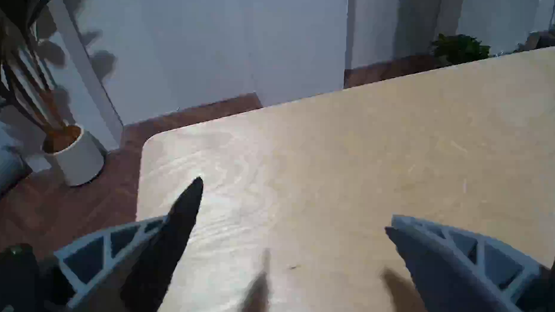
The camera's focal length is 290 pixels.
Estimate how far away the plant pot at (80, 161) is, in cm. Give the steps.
Actual size ≈ 19.7 cm
Opposite edges: (60, 170), (95, 143)
Apparent size = sqrt((95 - 60)^2 + (170 - 143)^2) = 44 px
Distance = focal length * actual size / apparent size = 290 * 19.7 / 44 = 129.8 cm
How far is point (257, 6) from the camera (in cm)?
127.2
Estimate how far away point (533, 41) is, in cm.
209.9
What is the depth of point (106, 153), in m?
1.410
